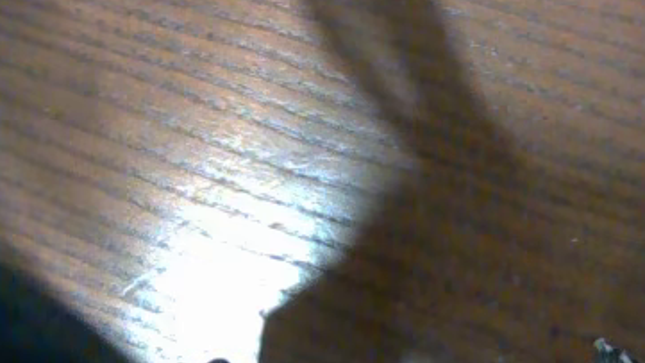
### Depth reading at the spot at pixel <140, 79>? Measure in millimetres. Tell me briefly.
Roughly 105 millimetres.

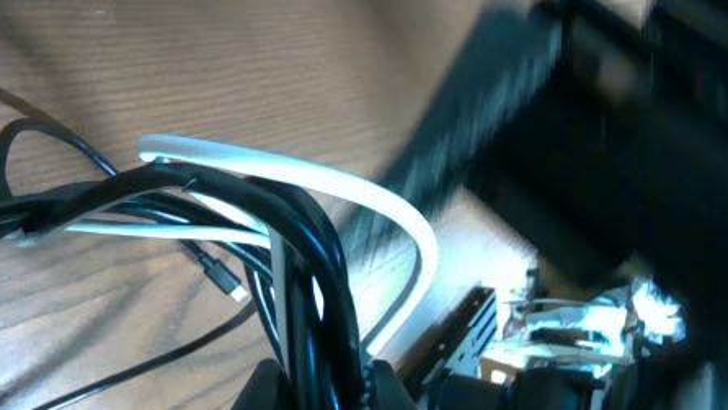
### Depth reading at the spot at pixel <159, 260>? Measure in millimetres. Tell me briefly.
Roughly 264 millimetres.

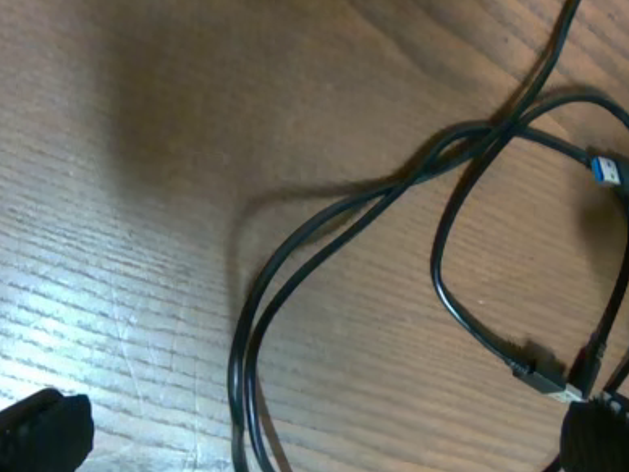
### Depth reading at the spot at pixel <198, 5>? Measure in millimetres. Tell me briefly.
Roughly 189 millimetres.

